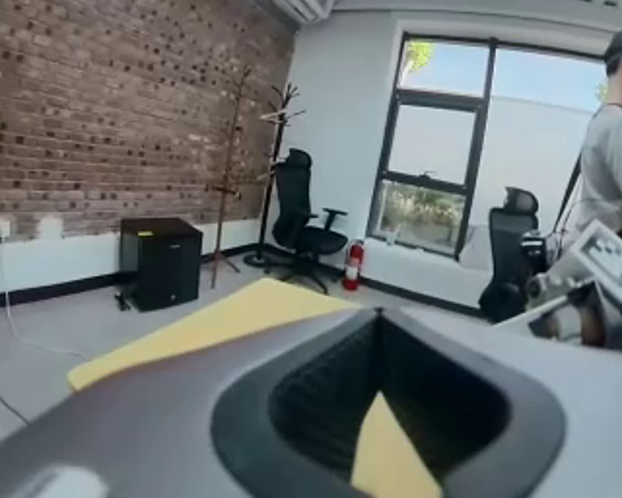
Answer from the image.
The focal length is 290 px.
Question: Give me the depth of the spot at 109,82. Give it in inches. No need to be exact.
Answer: 60 in.

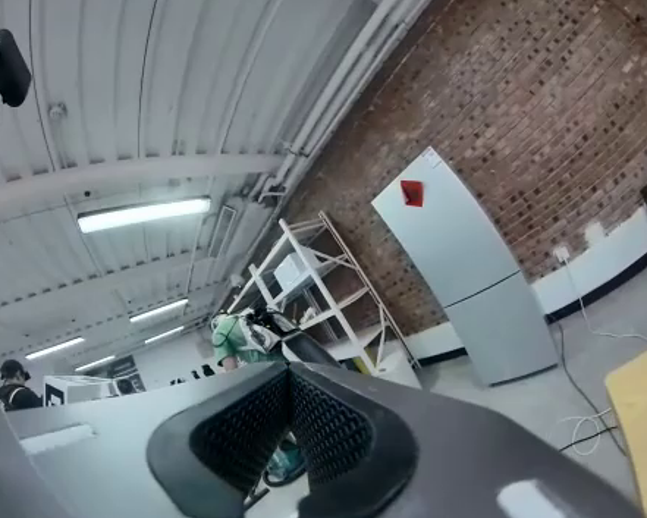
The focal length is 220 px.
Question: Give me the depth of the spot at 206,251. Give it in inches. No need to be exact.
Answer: 136 in.

